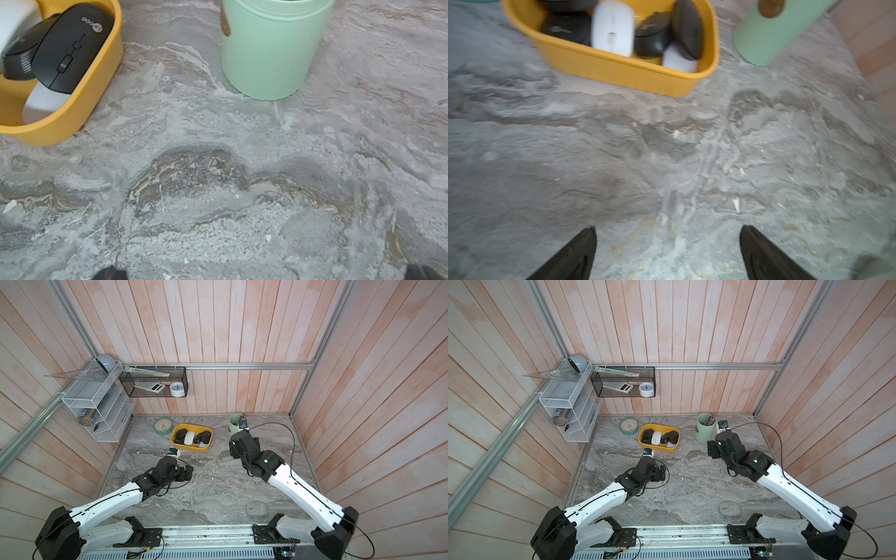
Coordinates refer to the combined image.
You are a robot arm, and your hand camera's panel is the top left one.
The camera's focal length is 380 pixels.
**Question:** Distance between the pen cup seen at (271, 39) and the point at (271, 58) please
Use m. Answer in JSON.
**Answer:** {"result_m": 0.030}

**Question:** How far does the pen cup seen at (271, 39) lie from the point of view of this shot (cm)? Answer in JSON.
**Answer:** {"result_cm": 33.6}

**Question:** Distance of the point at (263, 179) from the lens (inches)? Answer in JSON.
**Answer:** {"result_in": 16.0}

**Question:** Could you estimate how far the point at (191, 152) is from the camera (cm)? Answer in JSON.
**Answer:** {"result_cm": 41.7}

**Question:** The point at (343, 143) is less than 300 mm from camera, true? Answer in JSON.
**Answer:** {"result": false}

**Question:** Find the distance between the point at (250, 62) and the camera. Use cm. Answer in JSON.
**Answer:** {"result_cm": 38.2}

